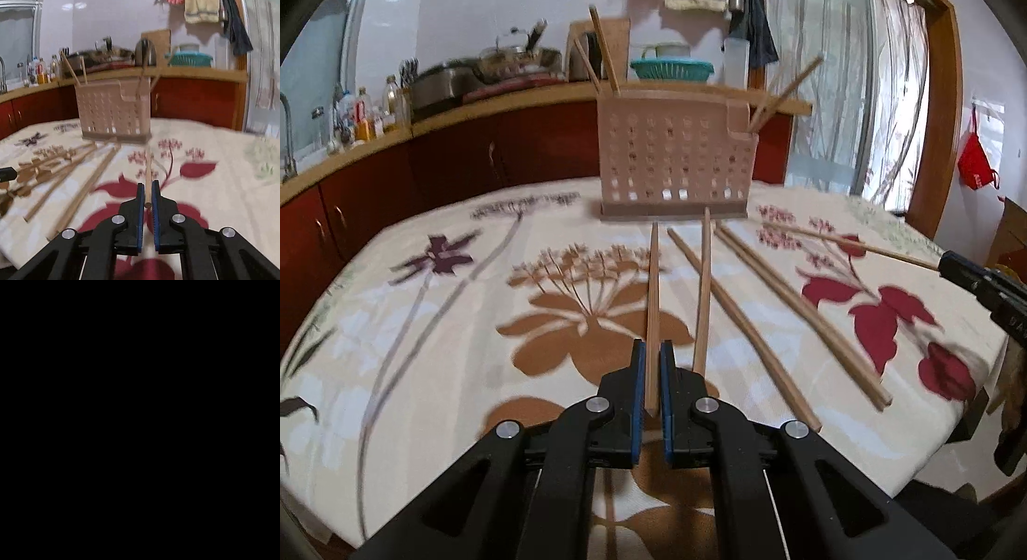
Measured in 3D, the distance from the surface at [96, 114] to the surface at [39, 107] is 0.80 meters.
The distance from the surface at [51, 35] to the surface at [30, 233] is 1.91 meters.
The Euclidean distance from the surface at [101, 137] to the surface at [202, 263] measures 0.38 meters.
From the camera's viewpoint, the closer of the surface at [51, 35] and the surface at [39, 107] is the surface at [39, 107].
The surface at [30, 233] is at a depth of 0.14 meters.
The surface at [202, 263] has a depth from the camera of 0.04 meters.
Between the surface at [101, 137] and the surface at [263, 156], the nearer to the camera turns out to be the surface at [263, 156].
